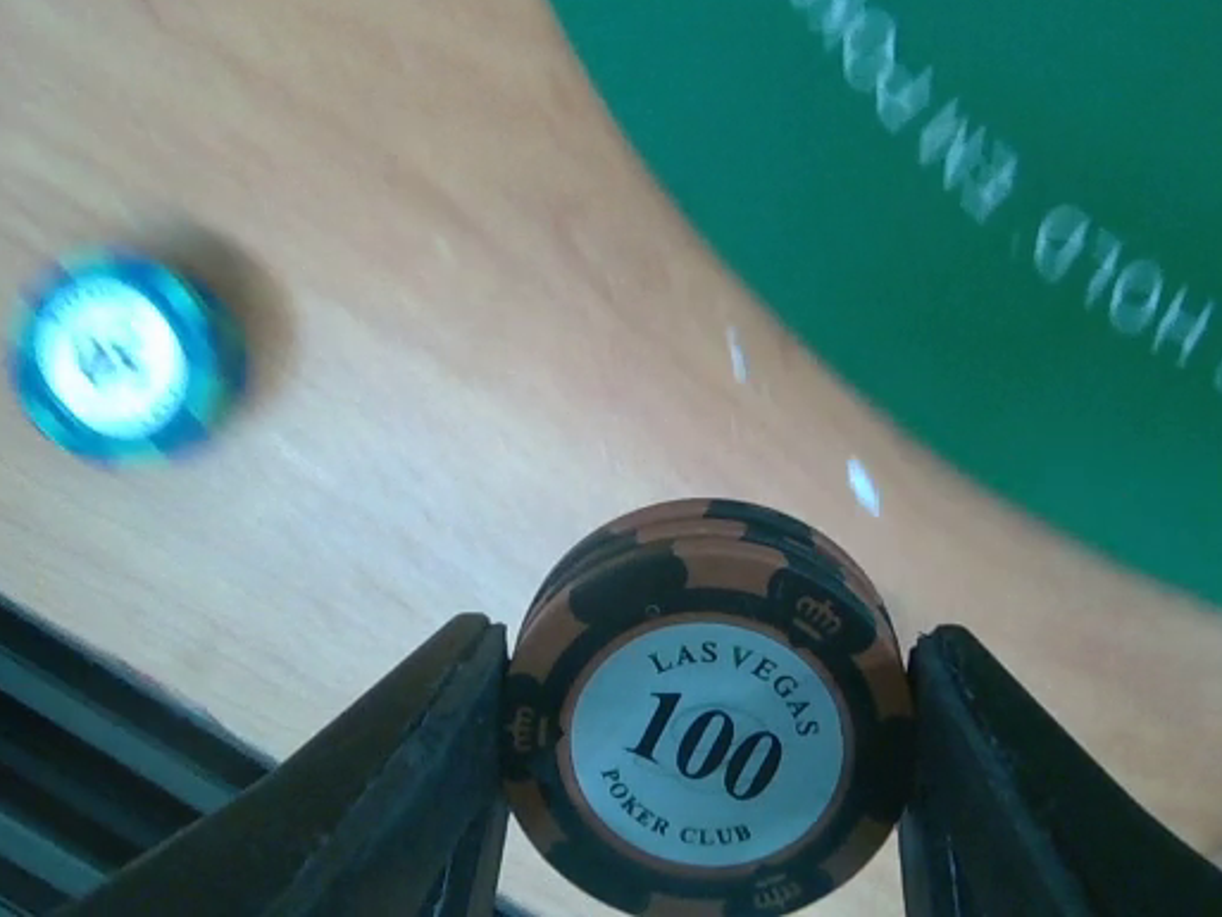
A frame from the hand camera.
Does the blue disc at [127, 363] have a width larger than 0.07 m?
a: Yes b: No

b

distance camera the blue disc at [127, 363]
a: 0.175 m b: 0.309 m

a

